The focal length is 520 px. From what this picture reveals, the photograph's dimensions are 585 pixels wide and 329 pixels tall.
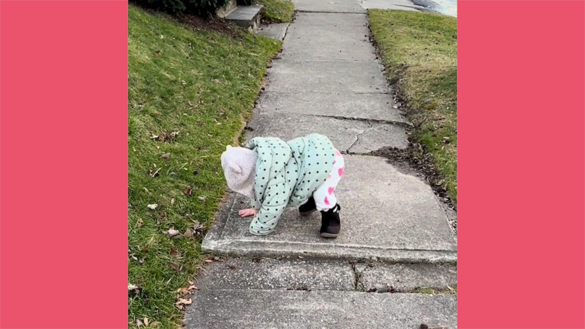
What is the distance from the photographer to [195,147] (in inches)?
167

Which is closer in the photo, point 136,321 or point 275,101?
point 136,321

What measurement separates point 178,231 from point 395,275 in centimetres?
134

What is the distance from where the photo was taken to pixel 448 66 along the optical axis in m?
6.57

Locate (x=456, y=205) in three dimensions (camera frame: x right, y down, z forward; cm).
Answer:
(115, 28, 360)

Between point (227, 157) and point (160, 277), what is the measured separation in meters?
0.75

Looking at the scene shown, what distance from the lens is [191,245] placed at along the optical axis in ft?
10.2

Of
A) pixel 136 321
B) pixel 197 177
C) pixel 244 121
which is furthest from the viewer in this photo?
pixel 244 121

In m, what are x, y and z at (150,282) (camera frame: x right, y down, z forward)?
(-0.75, 0.62, 2.74)

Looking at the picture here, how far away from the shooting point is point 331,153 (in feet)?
9.77

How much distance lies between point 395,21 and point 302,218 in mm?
8315

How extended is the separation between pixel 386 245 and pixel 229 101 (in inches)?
110

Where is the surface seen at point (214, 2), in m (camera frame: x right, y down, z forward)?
(-1.17, -2.43, 7.72)

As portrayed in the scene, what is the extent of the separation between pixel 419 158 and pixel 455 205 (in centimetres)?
86

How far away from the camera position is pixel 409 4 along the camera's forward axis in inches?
598

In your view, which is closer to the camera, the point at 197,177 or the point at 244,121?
the point at 197,177

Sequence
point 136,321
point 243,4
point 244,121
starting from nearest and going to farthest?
point 136,321, point 244,121, point 243,4

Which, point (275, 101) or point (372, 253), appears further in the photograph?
point (275, 101)

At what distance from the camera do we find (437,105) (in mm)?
5328

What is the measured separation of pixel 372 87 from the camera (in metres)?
6.37

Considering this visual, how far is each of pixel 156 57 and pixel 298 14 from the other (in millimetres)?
6508

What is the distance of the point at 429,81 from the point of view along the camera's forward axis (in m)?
6.03

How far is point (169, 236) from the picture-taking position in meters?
3.14
